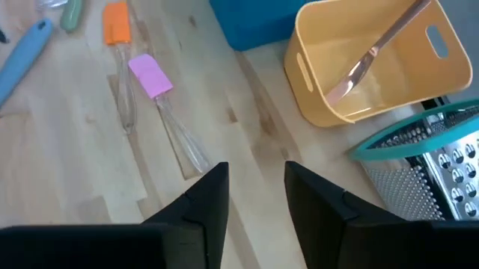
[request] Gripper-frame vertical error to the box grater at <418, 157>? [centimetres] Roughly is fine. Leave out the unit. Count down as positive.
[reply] 4
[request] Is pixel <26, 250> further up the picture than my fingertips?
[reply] no
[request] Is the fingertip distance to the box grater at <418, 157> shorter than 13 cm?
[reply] no
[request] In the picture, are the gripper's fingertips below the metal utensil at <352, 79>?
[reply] yes
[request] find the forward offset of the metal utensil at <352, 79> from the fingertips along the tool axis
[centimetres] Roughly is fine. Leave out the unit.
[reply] 22
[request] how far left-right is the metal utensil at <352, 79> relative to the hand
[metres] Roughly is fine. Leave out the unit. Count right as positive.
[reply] 0.14
